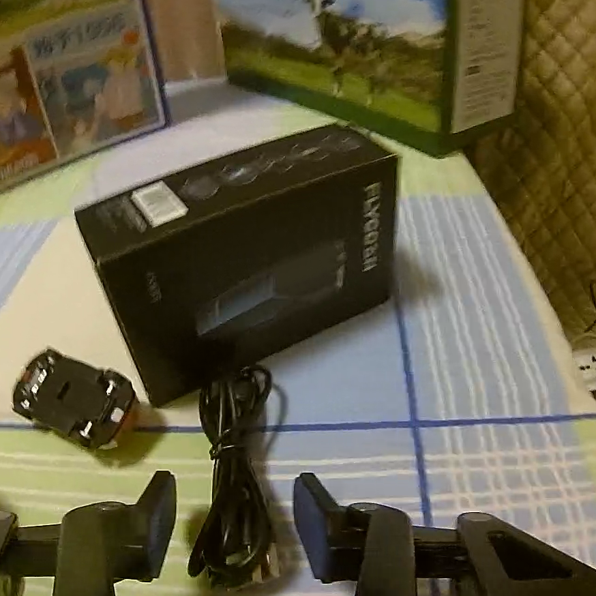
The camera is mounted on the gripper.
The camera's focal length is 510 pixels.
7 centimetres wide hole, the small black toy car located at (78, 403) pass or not yes
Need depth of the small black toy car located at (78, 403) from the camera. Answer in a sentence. The estimated depth of the small black toy car located at (78, 403) from the camera is 20.0 centimetres.
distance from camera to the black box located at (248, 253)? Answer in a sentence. The black box located at (248, 253) is at a depth of 18.5 centimetres.
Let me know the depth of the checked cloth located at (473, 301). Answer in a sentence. The checked cloth located at (473, 301) has a depth from the camera of 23.6 centimetres.
